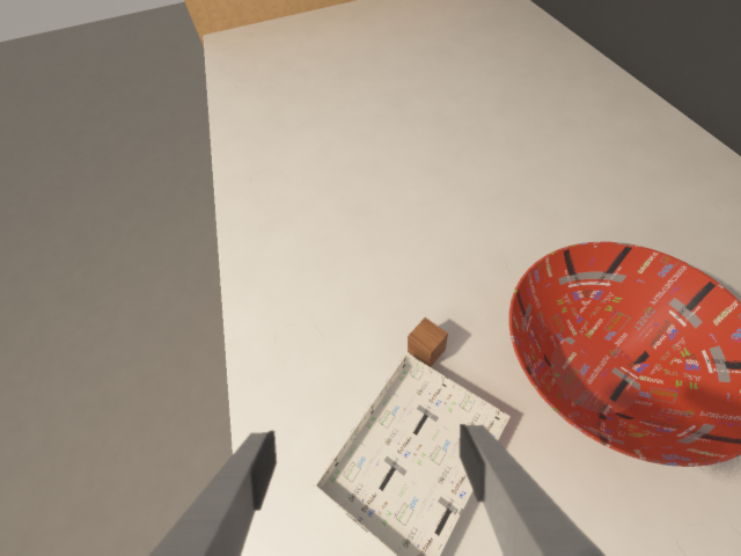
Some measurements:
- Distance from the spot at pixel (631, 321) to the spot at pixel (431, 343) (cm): 23.3 cm
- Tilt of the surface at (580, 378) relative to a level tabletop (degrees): 0°
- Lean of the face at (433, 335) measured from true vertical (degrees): 90°
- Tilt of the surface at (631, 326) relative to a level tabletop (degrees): 53°
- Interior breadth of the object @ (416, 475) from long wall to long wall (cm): 12.3 cm
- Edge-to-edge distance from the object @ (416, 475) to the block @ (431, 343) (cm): 0.7 cm
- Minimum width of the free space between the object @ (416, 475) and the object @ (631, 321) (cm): 4.3 cm
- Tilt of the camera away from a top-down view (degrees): 35°
